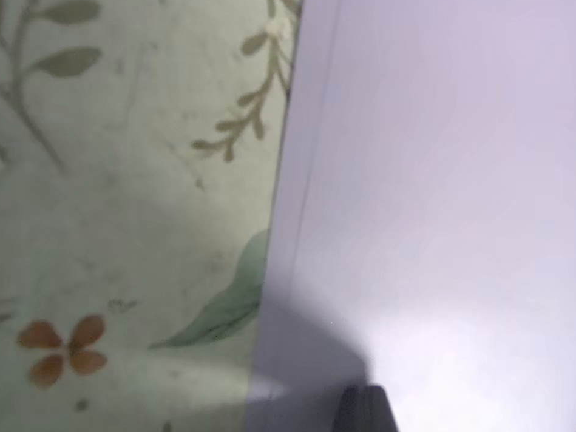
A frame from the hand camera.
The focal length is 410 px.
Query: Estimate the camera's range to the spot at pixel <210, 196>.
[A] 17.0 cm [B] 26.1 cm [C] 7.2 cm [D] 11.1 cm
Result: C
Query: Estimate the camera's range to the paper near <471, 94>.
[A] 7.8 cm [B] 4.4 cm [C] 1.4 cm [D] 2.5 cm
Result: A
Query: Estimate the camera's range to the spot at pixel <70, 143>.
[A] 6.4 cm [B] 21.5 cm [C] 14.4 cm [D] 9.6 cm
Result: A
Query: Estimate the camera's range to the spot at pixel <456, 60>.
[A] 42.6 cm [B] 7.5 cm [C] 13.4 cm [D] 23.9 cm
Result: B
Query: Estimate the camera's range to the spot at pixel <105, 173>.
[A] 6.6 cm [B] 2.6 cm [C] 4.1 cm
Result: A
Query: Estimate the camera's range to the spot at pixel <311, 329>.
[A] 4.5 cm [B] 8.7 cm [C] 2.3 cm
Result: B
